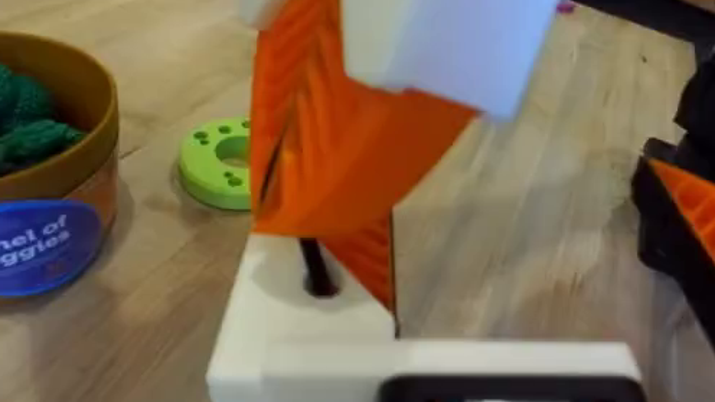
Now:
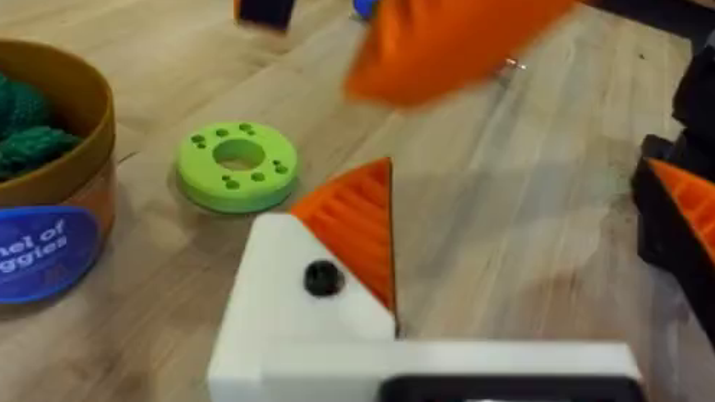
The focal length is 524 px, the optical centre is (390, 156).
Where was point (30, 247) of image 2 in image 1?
[33, 240]
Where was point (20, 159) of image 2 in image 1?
[24, 152]
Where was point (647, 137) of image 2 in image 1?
[650, 140]
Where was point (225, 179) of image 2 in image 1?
[228, 176]
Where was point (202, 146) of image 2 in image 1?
[205, 142]
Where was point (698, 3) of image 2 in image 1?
[701, 8]
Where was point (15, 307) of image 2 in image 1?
[16, 301]
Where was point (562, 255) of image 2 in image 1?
[564, 257]
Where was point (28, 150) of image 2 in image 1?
[32, 144]
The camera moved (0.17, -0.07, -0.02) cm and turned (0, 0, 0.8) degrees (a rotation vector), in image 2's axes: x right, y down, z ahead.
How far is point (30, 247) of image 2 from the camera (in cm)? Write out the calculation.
Match in image 1: (33, 240)
Lens distortion: small
Corrected for the turn = (33, 240) rotated by (0, 0, -0.8) degrees = (34, 245)
Shift in x = 34 - 30 = 4 px, too small to triangulate
Depth ~ 25.5 cm
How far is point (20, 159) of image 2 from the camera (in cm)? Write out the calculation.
Match in image 1: (24, 152)
Lens distortion: small
Corrected for the turn = (24, 152) rotated by (0, 0, -0.8) degrees = (24, 157)
Shift in x = 24 - 20 = 4 px, too small to triangulate
Depth ~ 25.1 cm
